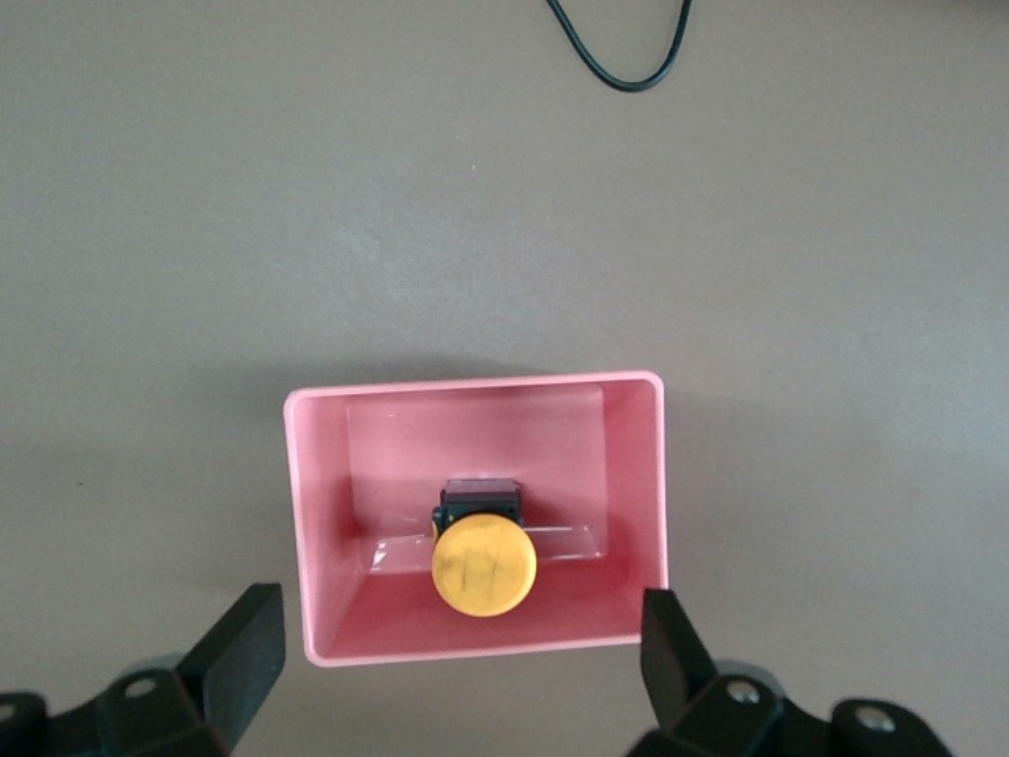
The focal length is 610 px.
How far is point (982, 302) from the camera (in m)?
0.32
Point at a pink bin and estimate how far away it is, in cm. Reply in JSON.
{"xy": [372, 450], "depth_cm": 29.9}
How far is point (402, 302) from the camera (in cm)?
29.6
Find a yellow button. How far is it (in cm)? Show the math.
Position in the image: (484, 555)
Edges: (432, 565), (535, 565)
Size in the image = 535 - 432 = 103 px
Actual size: about 3.7 cm
Depth = focal length * actual size / size in the image = 610 * 3.7 / 103 = 21.9 cm
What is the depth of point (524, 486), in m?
0.30
